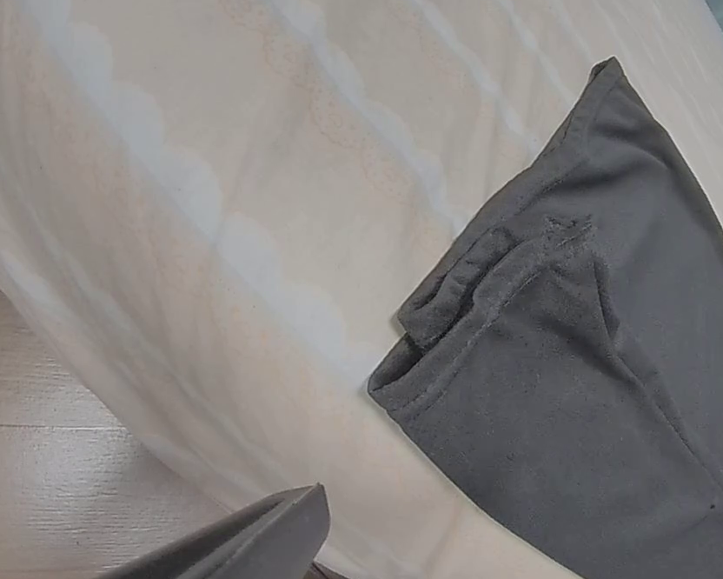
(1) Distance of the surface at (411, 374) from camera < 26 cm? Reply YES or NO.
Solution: YES.
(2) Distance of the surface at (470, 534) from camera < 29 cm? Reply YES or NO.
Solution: YES.
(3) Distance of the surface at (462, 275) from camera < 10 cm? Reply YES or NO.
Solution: NO.
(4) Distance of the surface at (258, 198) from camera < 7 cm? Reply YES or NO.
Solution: NO.
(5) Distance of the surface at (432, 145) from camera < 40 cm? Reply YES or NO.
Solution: YES.
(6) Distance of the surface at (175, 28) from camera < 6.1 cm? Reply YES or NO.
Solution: NO.
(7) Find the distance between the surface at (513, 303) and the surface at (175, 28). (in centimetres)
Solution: About 16.6 cm apart.
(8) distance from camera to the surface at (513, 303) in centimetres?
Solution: Close to 18.5 cm.
